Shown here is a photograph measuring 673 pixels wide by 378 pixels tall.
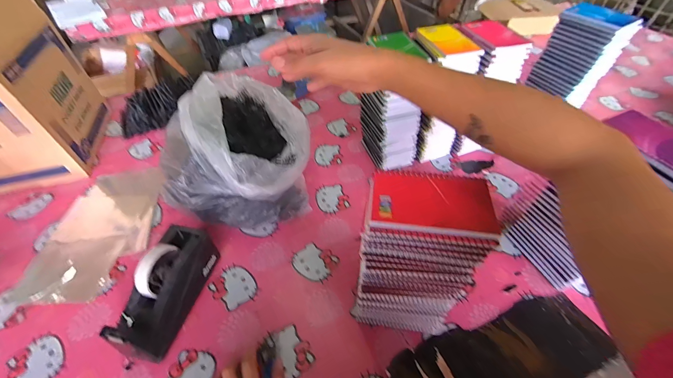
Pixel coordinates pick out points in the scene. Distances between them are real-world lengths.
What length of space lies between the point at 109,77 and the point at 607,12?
91.14 inches

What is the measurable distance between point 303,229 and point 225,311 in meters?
0.216

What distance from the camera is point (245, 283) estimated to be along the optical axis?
0.566 metres

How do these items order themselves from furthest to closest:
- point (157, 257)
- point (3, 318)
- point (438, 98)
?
point (3, 318) > point (157, 257) > point (438, 98)

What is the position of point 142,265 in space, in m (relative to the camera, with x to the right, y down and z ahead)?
(-0.307, 0.121, 0.469)

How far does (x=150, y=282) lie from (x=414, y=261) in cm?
41.4

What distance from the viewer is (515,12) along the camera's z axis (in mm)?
1335

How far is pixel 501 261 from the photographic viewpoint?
0.593 meters

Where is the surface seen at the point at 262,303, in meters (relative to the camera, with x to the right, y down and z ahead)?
(-0.135, 0.209, 0.543)

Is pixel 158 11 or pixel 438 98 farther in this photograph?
pixel 158 11

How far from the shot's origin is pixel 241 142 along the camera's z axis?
1.932 ft

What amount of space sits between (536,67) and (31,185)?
4.362ft

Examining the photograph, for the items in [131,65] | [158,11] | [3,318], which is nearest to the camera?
[3,318]

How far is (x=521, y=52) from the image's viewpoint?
59.3 centimetres

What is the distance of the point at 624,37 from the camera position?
666 millimetres

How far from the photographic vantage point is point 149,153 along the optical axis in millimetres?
825

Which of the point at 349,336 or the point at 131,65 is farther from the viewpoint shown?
the point at 131,65

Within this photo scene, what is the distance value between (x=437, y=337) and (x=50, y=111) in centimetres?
95.3

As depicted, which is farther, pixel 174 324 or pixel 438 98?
pixel 174 324

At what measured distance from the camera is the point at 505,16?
4.436 feet

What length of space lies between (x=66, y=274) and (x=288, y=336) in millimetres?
464

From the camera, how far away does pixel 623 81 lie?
3.699ft

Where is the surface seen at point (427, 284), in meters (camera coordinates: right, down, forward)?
(0.118, 0.123, 0.383)
